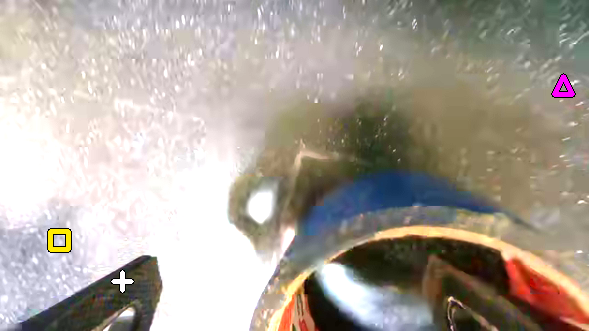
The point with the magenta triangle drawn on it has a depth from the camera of 10.4cm.
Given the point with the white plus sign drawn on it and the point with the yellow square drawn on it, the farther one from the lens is the point with the yellow square drawn on it.
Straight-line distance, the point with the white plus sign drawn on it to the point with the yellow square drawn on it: 12.2cm.
